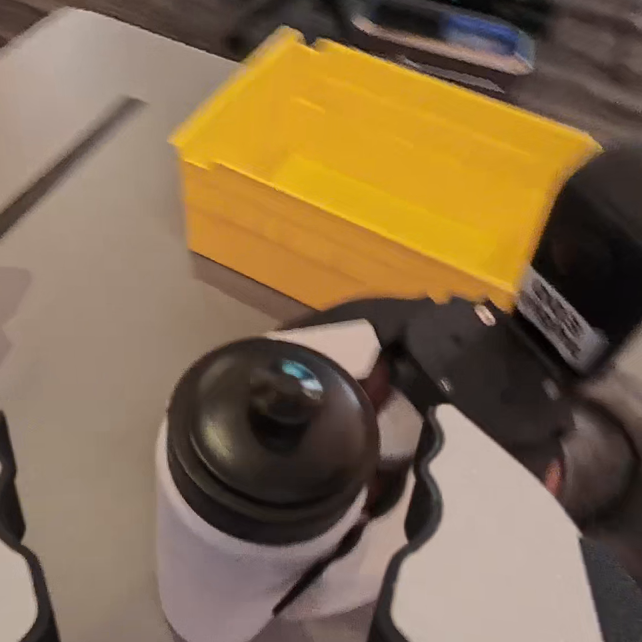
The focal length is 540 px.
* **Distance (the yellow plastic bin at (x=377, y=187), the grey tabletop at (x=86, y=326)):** 13.0 inches.
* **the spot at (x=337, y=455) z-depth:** 5.9 inches.
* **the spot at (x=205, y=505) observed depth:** 5.5 inches.
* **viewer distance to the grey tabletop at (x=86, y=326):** 16.2 inches.
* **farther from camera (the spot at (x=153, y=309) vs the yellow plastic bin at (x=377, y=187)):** The yellow plastic bin at (x=377, y=187).
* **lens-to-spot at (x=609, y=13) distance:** 116.3 inches.
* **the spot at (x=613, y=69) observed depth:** 102.6 inches.
